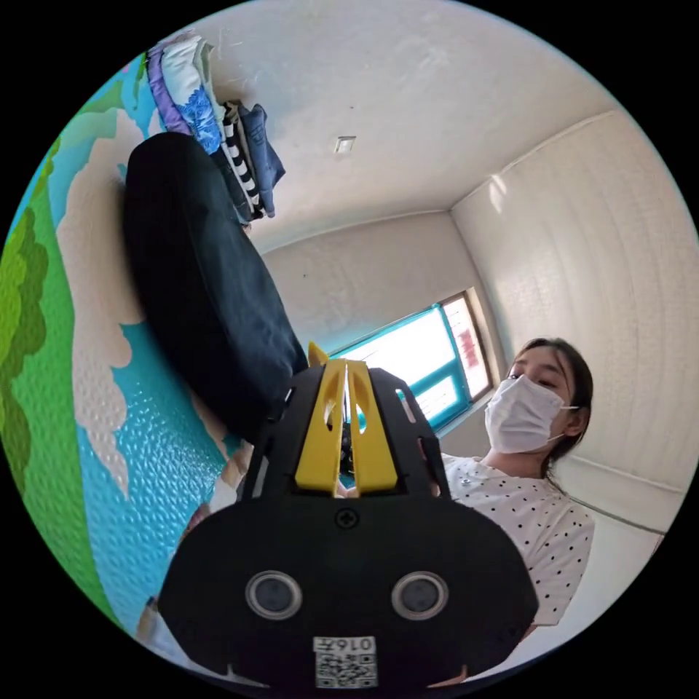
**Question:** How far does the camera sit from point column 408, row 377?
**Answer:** 2.088 metres

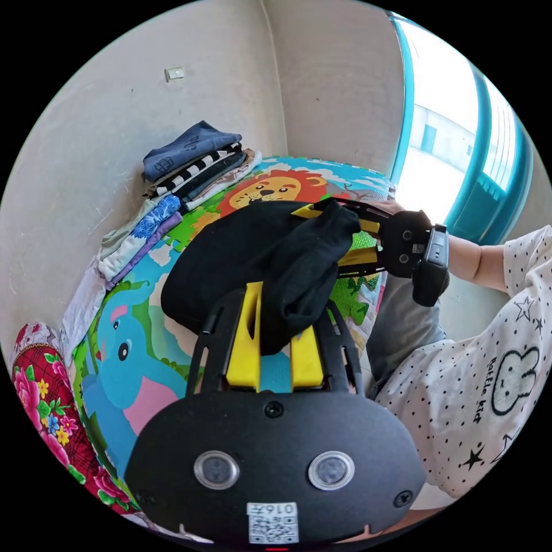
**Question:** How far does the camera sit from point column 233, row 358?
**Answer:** 0.068 metres

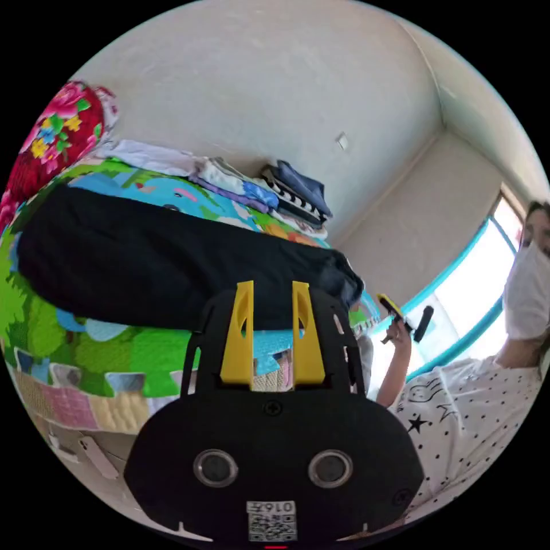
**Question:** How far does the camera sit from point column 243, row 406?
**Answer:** 0.045 metres

